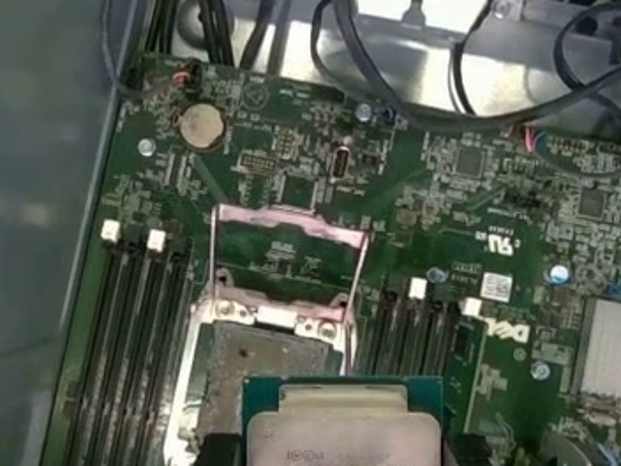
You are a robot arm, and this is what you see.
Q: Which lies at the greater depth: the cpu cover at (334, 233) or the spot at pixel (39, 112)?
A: cpu cover at (334, 233)
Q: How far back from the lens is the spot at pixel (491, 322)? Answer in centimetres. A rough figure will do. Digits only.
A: 32
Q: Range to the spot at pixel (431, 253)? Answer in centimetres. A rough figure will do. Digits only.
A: 32
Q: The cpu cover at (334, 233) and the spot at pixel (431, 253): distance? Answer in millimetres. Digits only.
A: 45
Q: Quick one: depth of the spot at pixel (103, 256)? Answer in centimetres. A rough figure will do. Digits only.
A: 32
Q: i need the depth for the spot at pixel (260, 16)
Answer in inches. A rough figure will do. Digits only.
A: 13
